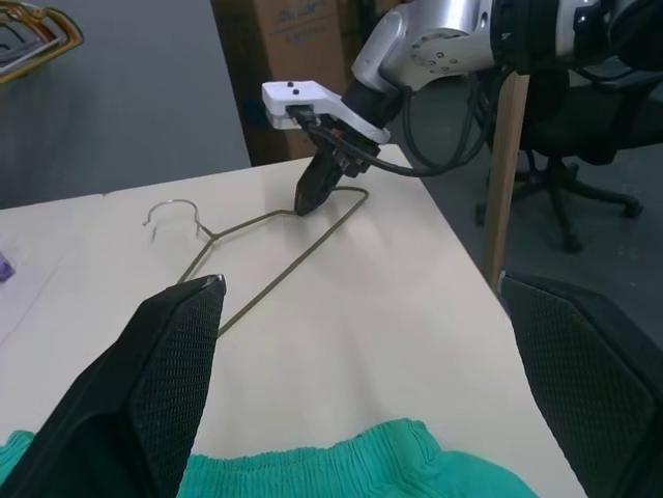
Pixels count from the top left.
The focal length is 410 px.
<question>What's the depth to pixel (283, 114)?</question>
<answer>Pixel (283, 114) sits about 33.2 cm away.</answer>
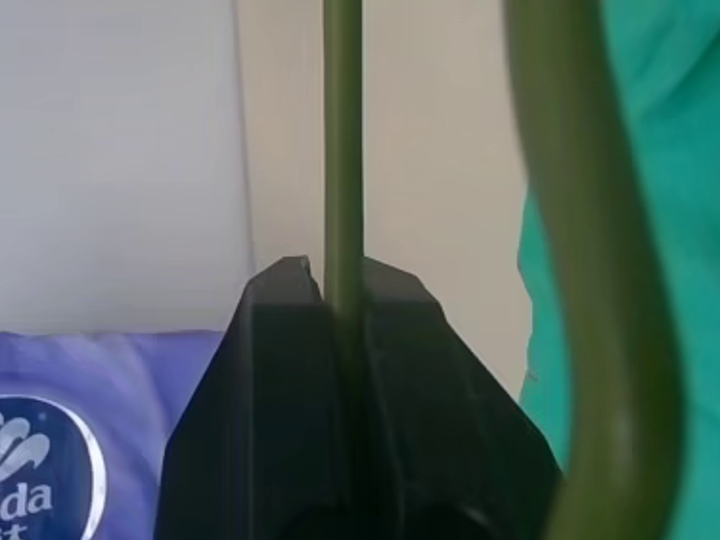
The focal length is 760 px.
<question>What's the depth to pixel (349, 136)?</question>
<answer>Pixel (349, 136) sits about 8.0 cm away.</answer>
